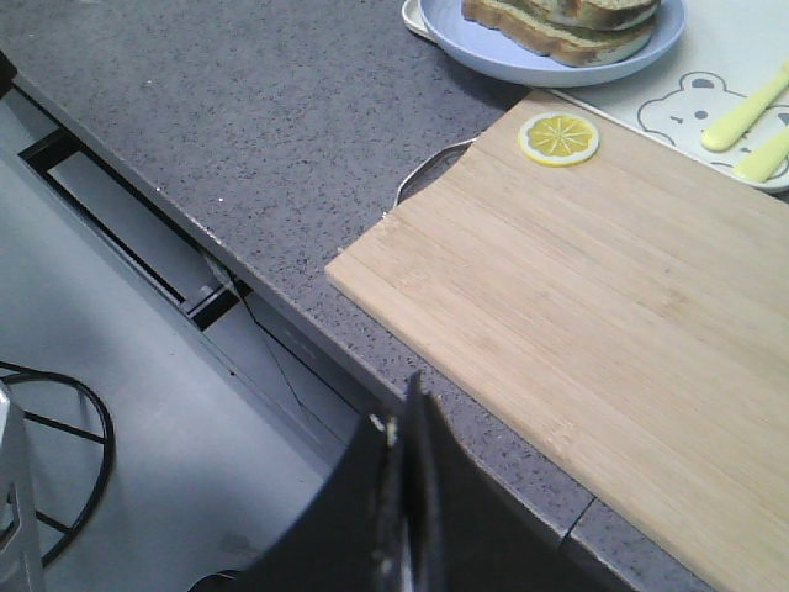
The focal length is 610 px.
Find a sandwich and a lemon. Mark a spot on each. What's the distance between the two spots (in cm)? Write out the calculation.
Sandwich: pixel (573, 31), depth ≈ 49.2 cm
Lemon: pixel (555, 138), depth ≈ 45.3 cm
Offset in the image plane ≈ 9.8 cm
Depth offset = 49.2 - 45.3 = 3.9 cm
Total distance = sqrt(offset in the image plane^2 + depth offset^2) = sqrt(9.8^2 + 3.9^2) = 10.5 cm
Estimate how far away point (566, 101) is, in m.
0.48
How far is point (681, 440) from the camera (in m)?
0.32
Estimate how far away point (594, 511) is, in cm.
31.8
